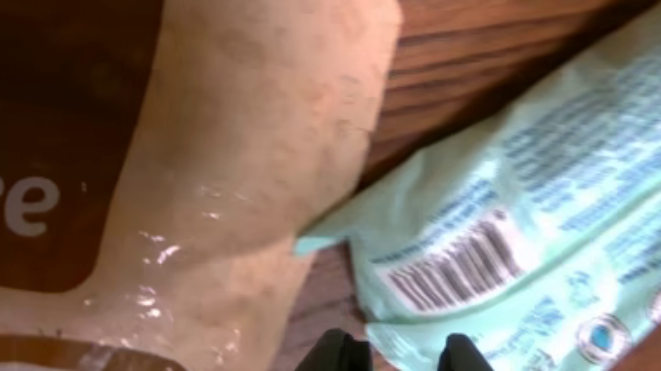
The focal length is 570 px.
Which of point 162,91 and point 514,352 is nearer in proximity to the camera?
point 162,91

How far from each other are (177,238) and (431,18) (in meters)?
0.065

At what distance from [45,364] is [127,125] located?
0.042m

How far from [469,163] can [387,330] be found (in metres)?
0.044

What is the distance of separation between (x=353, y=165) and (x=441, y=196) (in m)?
0.020

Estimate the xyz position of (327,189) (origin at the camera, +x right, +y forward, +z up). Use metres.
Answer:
(0.000, 0.115, -0.001)

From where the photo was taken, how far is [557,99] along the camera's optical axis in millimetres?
105

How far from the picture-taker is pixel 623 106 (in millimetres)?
99

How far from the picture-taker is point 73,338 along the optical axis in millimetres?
102

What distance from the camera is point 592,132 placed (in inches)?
3.96

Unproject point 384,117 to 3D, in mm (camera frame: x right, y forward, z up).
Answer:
(12, 117, 14)

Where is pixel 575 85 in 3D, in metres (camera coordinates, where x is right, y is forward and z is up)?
(0.048, 0.105, 0.020)

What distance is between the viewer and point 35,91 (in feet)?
0.296

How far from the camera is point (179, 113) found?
0.321ft

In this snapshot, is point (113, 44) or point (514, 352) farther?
point (514, 352)

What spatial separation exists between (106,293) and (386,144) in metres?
0.060

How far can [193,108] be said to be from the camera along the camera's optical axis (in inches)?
3.87

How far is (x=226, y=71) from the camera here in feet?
0.322

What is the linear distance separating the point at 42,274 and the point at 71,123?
2.5 centimetres

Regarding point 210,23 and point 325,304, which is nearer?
point 210,23

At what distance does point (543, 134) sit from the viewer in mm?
103
